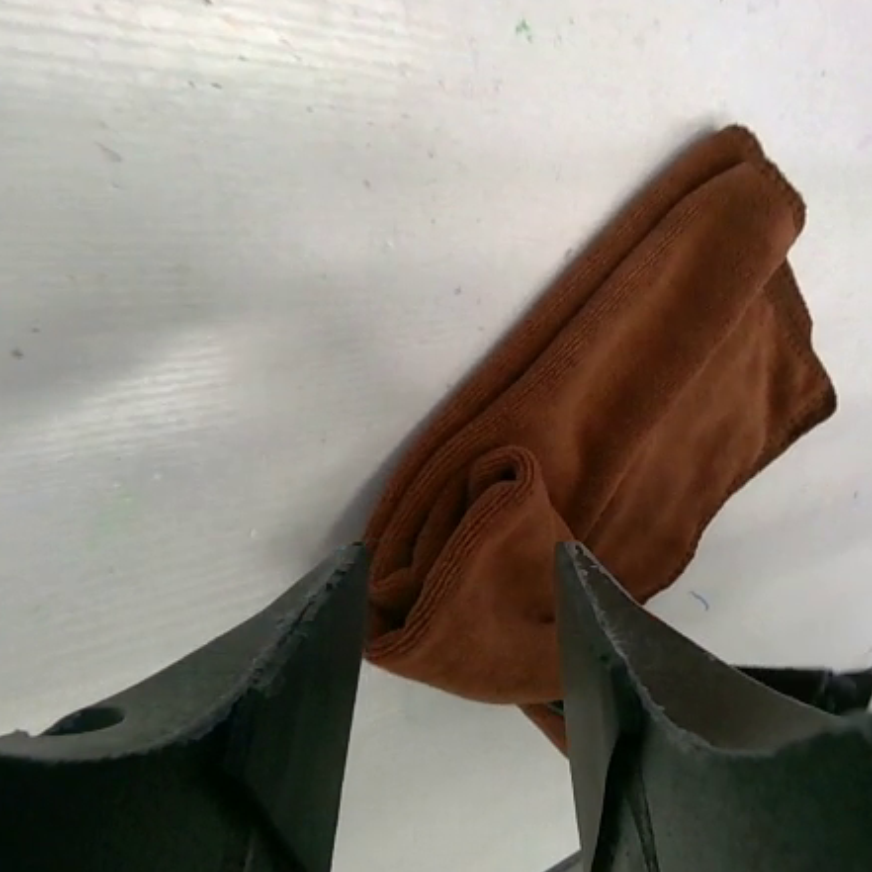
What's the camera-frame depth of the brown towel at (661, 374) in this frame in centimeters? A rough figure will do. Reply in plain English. It's 28 centimetres away.
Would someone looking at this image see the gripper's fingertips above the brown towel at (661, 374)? No.
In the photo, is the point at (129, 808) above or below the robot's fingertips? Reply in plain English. In the photo, the point at (129, 808) is below the robot's fingertips.
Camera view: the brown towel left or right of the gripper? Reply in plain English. Right!
